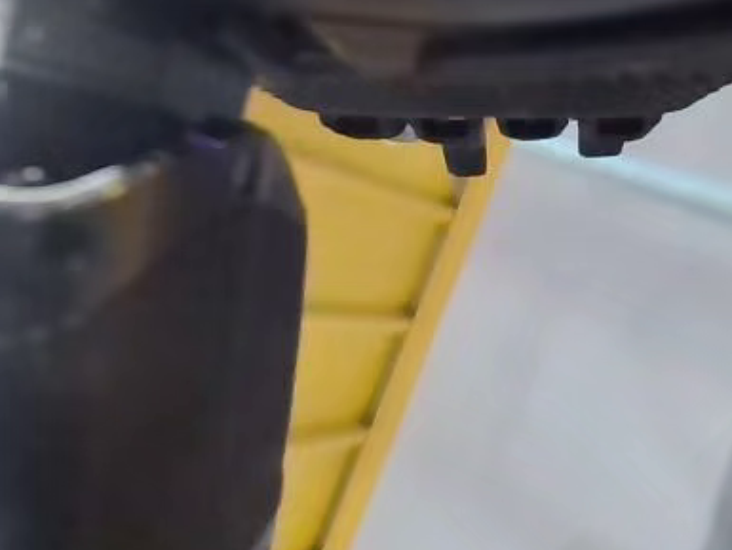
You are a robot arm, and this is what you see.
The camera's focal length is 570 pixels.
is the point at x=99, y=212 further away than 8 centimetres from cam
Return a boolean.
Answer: false
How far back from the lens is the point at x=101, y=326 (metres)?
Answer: 0.043 metres
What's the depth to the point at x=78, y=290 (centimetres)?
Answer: 4.1 centimetres
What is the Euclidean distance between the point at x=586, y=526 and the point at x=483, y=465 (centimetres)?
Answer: 19.7 centimetres
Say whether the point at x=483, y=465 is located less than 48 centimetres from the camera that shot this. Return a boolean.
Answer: false
